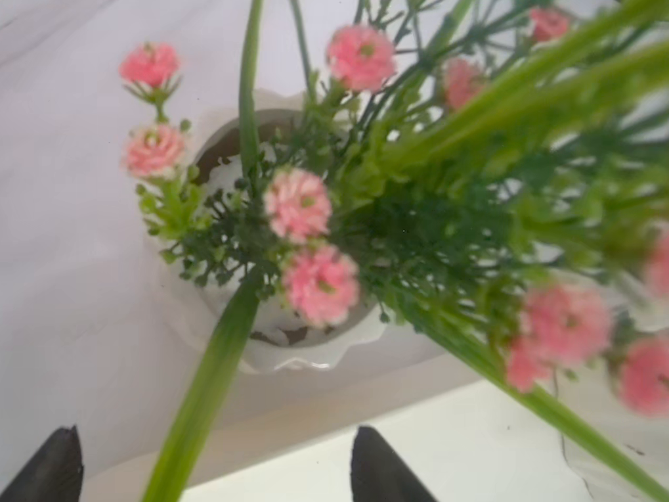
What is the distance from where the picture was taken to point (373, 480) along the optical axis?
9.2cm

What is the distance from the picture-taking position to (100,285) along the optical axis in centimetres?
18.3

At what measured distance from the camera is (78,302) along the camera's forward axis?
178mm

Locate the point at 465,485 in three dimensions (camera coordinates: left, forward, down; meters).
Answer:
(-0.054, 0.234, 0.098)

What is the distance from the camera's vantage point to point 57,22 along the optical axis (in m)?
0.19

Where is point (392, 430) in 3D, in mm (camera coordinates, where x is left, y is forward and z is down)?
(-23, 224, 75)

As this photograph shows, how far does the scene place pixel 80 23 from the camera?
7.57 inches

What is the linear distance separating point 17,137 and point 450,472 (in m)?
0.25

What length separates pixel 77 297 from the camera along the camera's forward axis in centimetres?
17.8

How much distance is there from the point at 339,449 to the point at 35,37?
233 mm

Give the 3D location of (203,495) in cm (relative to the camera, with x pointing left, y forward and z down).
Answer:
(5.6, 18.6, 9.5)

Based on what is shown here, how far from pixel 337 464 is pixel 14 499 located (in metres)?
0.16

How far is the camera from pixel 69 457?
0.08 meters

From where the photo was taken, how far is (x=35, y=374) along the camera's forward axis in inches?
6.63

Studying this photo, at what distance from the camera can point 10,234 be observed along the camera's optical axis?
0.17 metres
